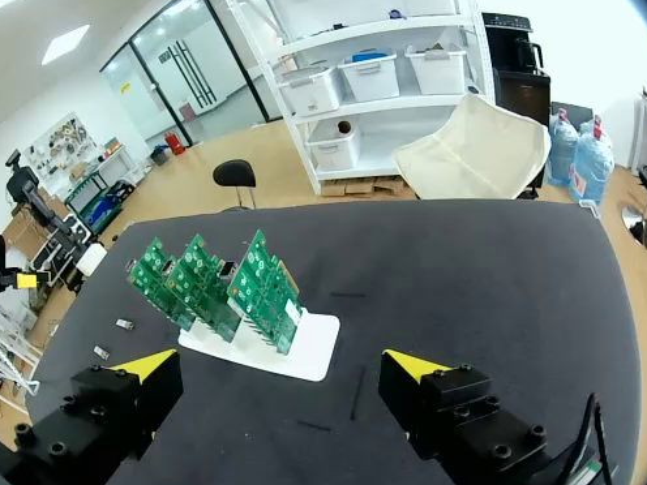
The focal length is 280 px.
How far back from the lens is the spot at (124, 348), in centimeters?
about 36.4 cm
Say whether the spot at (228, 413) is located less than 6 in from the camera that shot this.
no
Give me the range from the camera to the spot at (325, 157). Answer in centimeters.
about 161.2 cm
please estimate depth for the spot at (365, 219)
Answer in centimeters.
about 42.0 cm
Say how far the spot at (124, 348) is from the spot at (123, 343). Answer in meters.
about 0.014 m
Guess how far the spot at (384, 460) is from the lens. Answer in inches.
about 7.2 in
